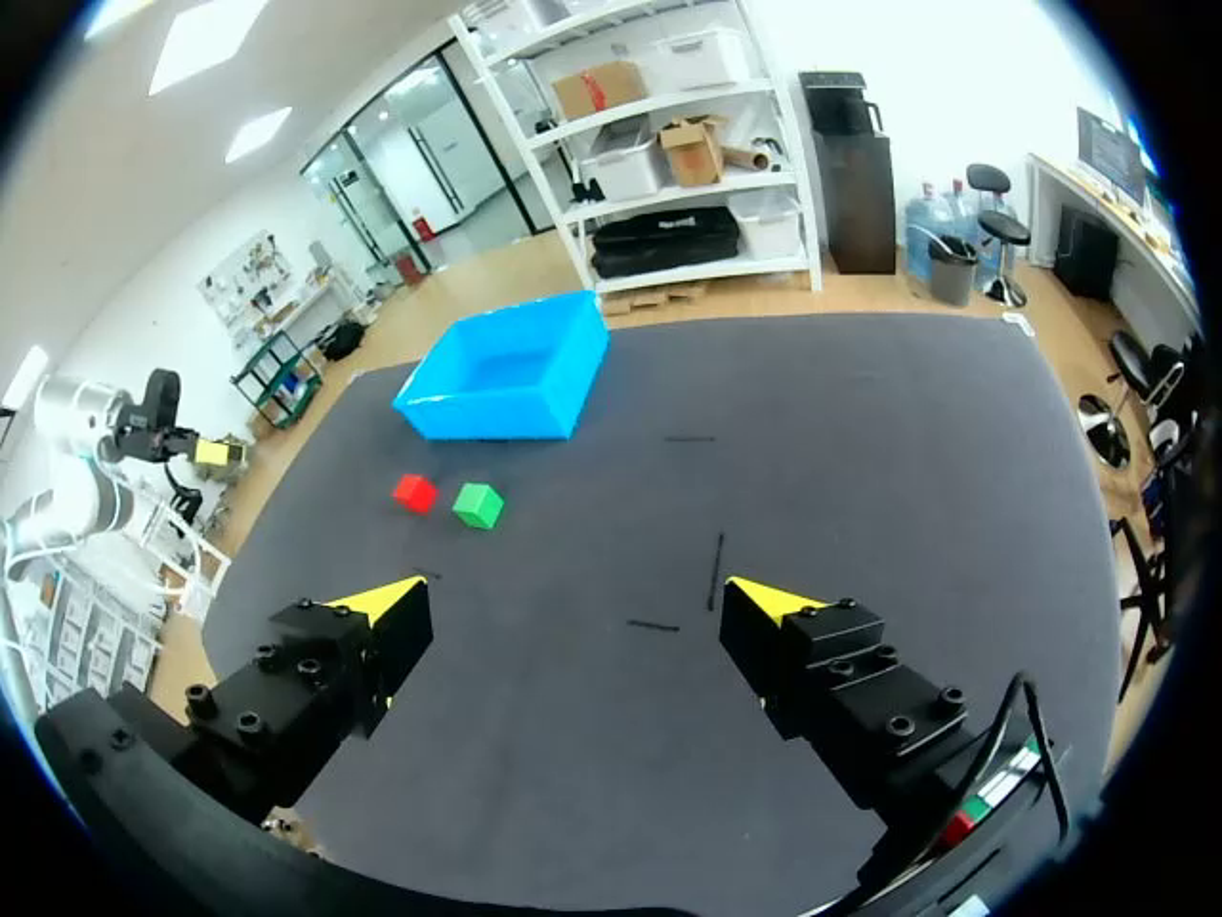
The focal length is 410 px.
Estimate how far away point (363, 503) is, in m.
0.47
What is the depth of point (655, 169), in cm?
136.2
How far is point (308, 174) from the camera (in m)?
3.17
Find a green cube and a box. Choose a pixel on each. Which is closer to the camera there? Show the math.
Green cube: pixel (480, 505), depth ≈ 34.9 cm
Box: pixel (480, 423), depth ≈ 42.1 cm
Depths: 34.9 < 42.1
Answer: green cube
